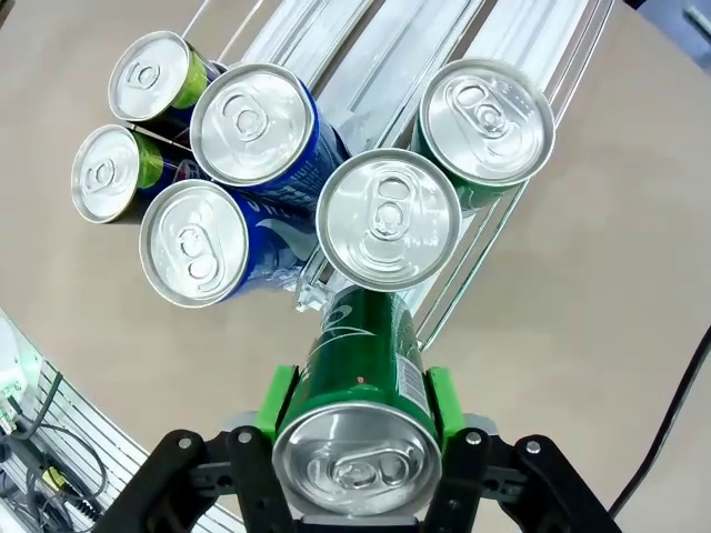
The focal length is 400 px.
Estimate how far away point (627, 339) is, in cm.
26.7
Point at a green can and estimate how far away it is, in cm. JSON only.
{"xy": [357, 450], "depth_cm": 10.0}
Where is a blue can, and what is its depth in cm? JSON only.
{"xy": [216, 243], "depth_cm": 15.1}
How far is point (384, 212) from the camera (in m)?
0.142
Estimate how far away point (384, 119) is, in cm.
27.0
